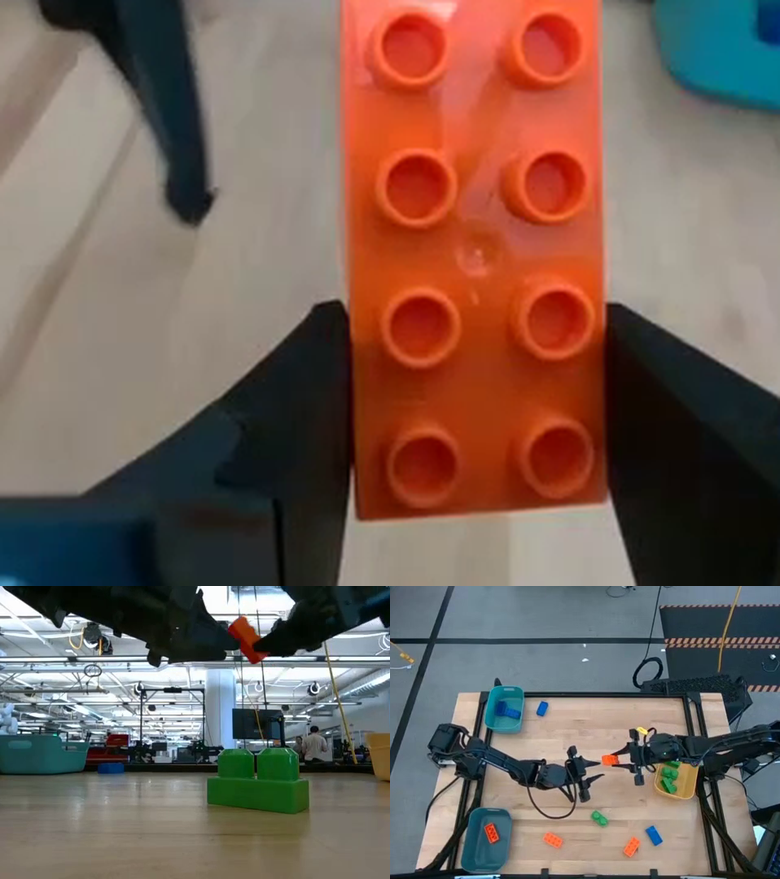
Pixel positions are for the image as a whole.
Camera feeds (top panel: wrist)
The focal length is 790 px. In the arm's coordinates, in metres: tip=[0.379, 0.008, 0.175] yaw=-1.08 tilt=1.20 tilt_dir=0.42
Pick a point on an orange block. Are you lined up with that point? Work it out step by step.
Orange block: at (475, 415)
Spot straight below the gripper: (469, 337)
Offset right in the image: about -0.002 m
Offset up in the image: about -0.016 m
Image right, in the arm's axes = (cos(yaw), sin(yaw)) = (cos(-1.08), sin(-1.08)) = (0.471, -0.882)
Image up, in the arm's axes = (-sin(yaw), cos(yaw)) = (0.882, 0.471)
Move = offset right * image right + offset up * image up = -0.002 * (0.471, -0.882) + (-0.016) * (0.882, 0.471) = (-0.015, -0.006) m
Goal = tip + move = (0.379, 0.008) + (-0.015, -0.006) = (0.364, 0.002) m
Length of the move = sqrt((-0.015)^2 + (-0.006)^2) = 0.016 m
Lined up (within 0.02 m)? 0.016 < 0.02, so yes
